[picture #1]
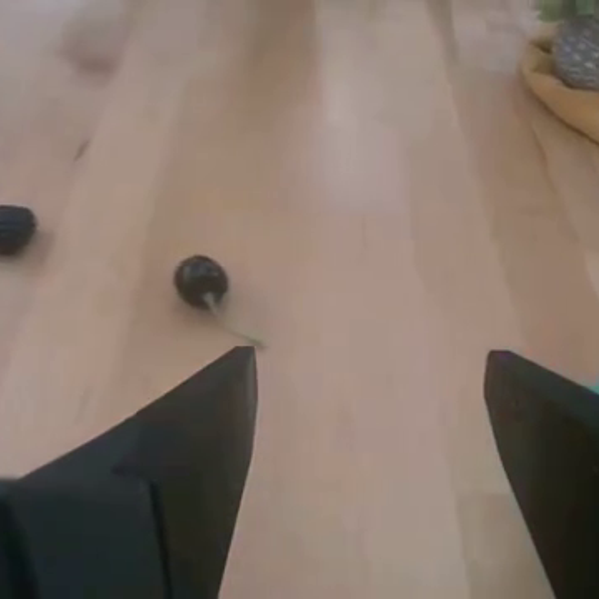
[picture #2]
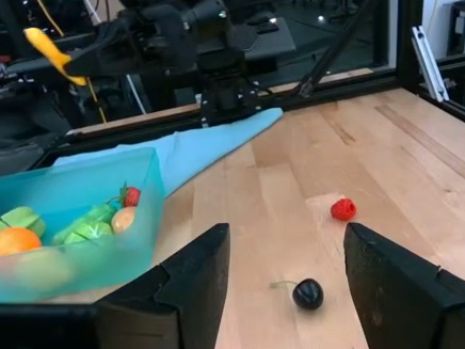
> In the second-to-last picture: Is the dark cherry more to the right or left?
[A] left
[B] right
A
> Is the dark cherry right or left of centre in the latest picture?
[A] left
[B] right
B
